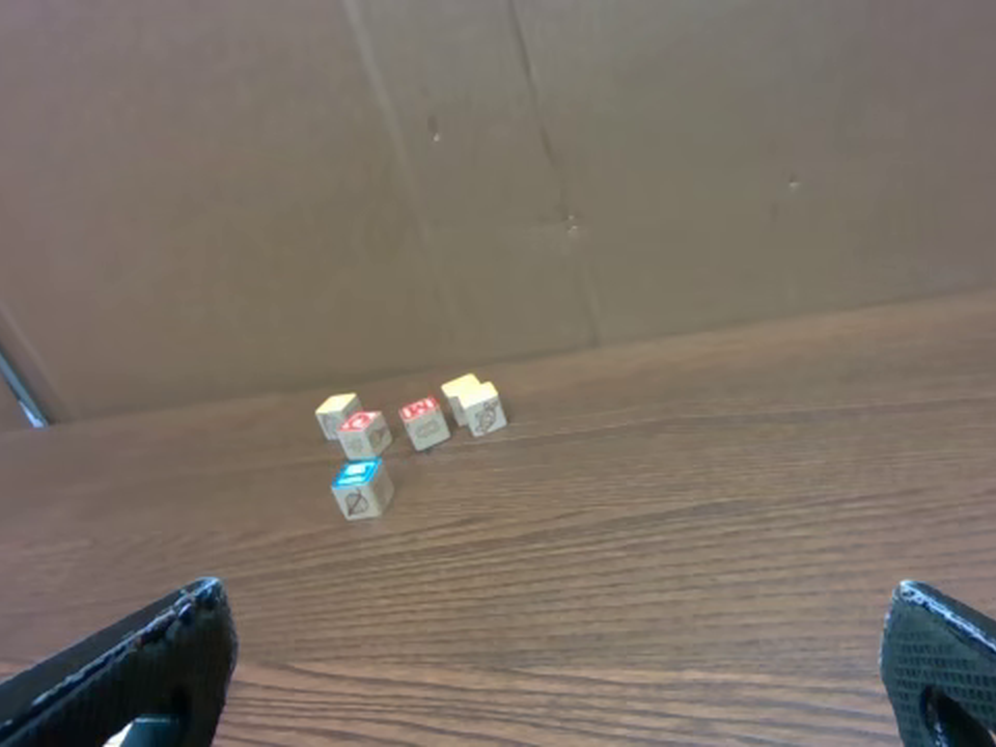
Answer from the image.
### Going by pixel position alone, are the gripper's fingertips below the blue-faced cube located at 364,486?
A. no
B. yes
B

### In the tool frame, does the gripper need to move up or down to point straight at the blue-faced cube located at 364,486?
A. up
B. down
B

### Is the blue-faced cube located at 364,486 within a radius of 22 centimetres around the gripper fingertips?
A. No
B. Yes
A

